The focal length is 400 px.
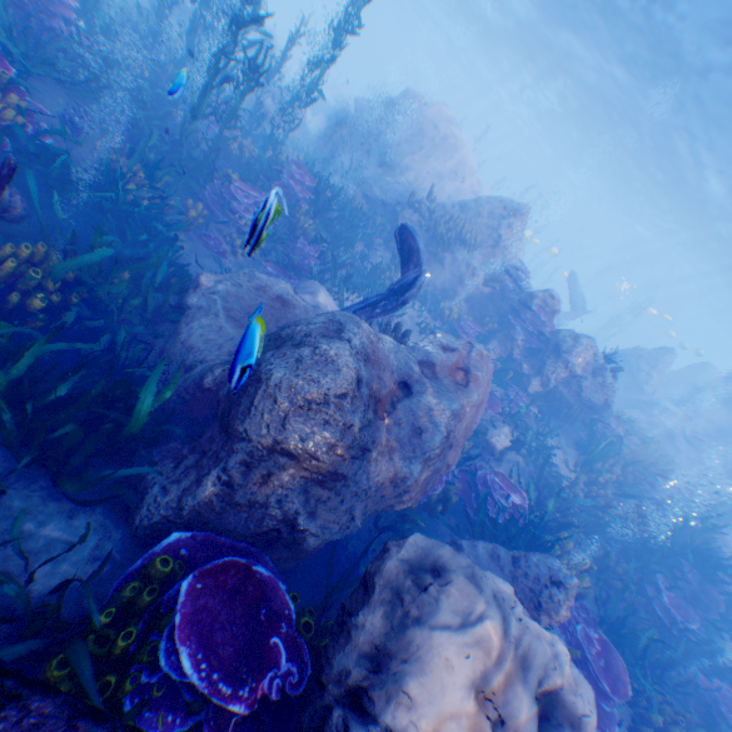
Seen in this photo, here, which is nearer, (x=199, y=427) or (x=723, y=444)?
(x=199, y=427)

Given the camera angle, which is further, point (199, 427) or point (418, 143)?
point (418, 143)

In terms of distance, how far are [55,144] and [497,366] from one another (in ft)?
37.0

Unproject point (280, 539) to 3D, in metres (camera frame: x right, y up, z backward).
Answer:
(-0.92, -1.89, -4.28)

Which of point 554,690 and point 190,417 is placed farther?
point 190,417

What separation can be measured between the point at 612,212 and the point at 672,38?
39821 mm

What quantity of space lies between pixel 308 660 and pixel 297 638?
185 millimetres

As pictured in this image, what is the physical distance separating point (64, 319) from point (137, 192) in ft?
11.5

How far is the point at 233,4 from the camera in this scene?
24.5ft

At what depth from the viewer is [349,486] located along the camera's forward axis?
468 cm

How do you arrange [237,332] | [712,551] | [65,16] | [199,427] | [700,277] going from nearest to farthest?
[199,427] < [237,332] < [65,16] < [712,551] < [700,277]

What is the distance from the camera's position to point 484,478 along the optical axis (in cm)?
838

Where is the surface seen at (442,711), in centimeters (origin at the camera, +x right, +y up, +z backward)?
(54, -244, -278)

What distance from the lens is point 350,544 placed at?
5.85m

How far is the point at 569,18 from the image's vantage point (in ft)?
71.1

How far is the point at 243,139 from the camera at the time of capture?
1238cm

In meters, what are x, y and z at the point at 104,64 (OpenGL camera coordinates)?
(-5.32, 6.13, -8.22)

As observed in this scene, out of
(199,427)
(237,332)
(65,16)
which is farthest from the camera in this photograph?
(65,16)

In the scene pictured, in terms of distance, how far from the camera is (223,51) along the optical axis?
25.7ft

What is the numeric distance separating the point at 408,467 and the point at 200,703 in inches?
133

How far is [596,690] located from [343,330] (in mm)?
6922

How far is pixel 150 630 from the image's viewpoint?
9.95 ft

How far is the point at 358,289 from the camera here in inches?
450
